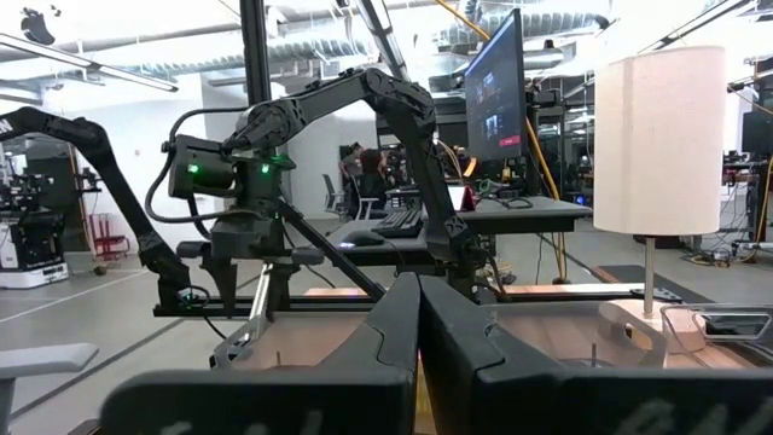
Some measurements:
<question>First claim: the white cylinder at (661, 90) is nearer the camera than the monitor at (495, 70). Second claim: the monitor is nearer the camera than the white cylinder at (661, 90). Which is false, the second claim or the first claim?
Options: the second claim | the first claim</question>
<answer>the second claim</answer>
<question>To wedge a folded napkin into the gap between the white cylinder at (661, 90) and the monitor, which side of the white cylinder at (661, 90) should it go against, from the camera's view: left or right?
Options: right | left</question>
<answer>left</answer>
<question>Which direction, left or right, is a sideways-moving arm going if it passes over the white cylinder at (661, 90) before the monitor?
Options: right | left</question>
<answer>left</answer>
